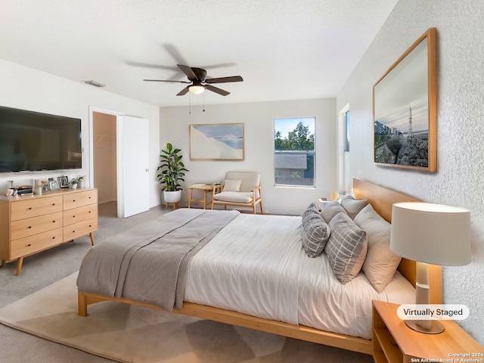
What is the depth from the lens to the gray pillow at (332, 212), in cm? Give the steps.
Edges: (321, 216), (342, 206)
Physical size across the line of sight ≈ 23.0 cm
Apparent size = √((342 − 321)² + (216 − 206)²) = 23 px
Focal length ≈ 250 px
Distance = focal length × physical size / apparent size = 250 × 23.0 / 23 = 250.0 cm
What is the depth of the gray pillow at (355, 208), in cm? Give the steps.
Edges: (366, 199), (350, 217)
Physical size across the line of sight ≈ 23.7 cm
Apparent size = √((366 − 350)² + (217 − 199)²) = 24 px
Distance = focal length × physical size / apparent size = 250 × 23.7 / 24 = 246.9 cm
